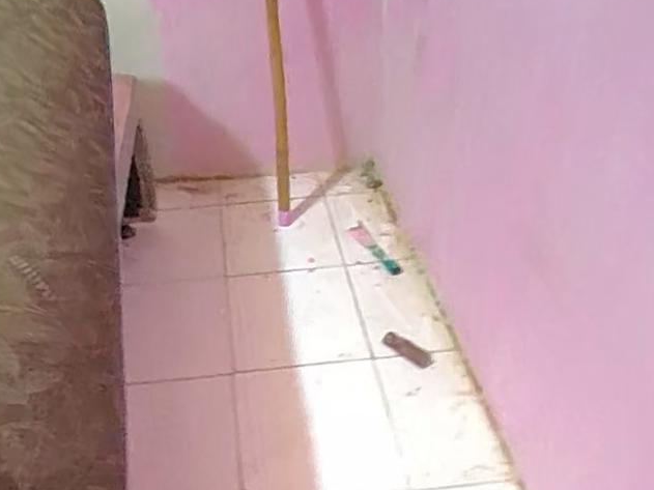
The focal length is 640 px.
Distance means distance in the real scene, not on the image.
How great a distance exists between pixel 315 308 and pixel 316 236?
0.264 meters

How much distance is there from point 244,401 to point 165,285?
1.423 feet

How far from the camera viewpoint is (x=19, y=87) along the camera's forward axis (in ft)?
3.029

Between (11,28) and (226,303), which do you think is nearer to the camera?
(11,28)

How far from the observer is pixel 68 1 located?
44.83 inches

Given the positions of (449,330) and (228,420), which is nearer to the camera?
(228,420)

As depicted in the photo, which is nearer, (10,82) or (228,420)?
(10,82)

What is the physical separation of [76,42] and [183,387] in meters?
0.724

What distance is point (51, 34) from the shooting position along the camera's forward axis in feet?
3.354

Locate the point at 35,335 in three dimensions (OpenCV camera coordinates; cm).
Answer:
(-29.7, 9.2, 62.4)

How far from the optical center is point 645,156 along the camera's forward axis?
152.7 cm

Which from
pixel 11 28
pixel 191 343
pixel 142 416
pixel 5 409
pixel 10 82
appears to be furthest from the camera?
pixel 191 343

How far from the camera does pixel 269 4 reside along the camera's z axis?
1500 millimetres

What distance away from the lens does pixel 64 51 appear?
1.007 m

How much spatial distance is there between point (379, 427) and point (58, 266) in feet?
2.615

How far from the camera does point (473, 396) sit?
133.3 cm

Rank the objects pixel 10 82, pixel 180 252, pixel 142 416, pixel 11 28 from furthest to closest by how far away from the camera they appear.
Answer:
pixel 180 252 > pixel 142 416 > pixel 11 28 > pixel 10 82

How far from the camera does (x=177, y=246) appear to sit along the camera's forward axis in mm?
1721

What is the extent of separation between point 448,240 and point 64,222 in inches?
57.74

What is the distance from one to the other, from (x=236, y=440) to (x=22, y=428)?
72.9cm

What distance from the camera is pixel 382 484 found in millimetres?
1186

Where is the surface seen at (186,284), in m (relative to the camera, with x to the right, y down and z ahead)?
(-0.366, 0.102, 1.621)

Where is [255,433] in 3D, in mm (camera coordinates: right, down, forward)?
(-144, 373, 1263)
